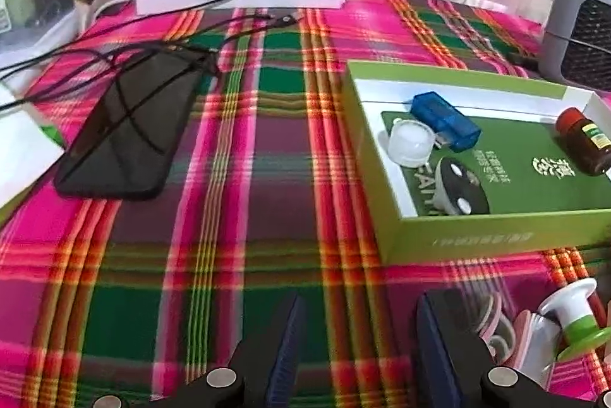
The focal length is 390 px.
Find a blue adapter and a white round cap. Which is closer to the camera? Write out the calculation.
Blue adapter: pixel (447, 120), depth ≈ 25.8 cm
White round cap: pixel (412, 142), depth ≈ 22.9 cm
Depths: 22.9 < 25.8
Closer to the camera: white round cap
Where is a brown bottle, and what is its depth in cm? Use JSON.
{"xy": [589, 142], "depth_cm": 25.9}
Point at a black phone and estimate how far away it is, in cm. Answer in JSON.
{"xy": [131, 133], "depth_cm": 21.6}
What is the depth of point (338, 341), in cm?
15.9
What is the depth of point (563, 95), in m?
0.308
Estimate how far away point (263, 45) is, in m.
0.332
